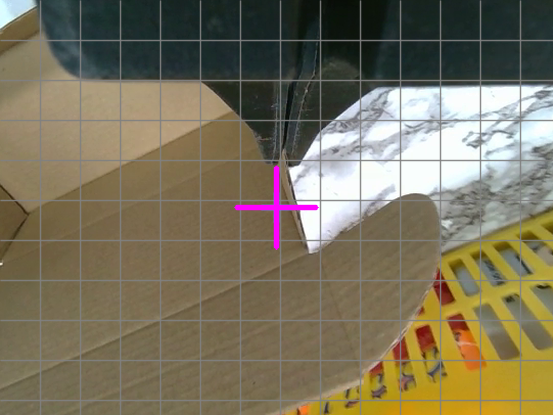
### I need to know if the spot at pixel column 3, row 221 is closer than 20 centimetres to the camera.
No.

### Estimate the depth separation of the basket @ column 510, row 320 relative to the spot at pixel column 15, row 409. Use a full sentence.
Relative to the camera, the basket @ column 510, row 320 is deeper than the spot at pixel column 15, row 409 by 6.4 centimetres.

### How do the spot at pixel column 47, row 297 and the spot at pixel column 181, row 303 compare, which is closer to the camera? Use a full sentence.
Checking the spot at pixel column 47, row 297 against the spot at pixel column 181, row 303, the one with less depth is the spot at pixel column 181, row 303.

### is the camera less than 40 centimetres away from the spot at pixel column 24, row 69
Yes.

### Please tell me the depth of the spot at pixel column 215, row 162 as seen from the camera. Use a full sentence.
Along the camera's viewing axis, the spot at pixel column 215, row 162 is 21.0 centimetres out.

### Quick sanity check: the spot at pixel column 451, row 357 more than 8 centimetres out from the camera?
Yes.

